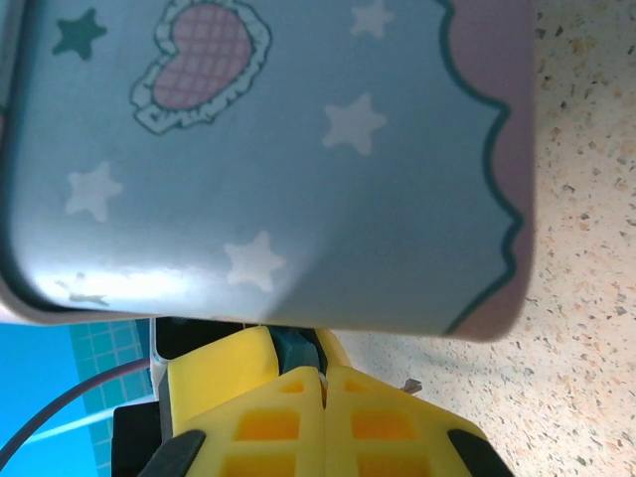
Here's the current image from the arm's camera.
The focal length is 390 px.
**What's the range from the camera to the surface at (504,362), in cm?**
The depth is 18.6 centimetres.

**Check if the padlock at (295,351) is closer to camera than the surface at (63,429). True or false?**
True

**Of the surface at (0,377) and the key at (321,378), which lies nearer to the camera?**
It's the key at (321,378).

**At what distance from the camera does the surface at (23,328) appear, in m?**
It's about 0.680 metres away.

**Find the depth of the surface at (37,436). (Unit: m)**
I'd estimate 0.650 metres.

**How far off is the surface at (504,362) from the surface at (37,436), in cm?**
About 78.0 centimetres.

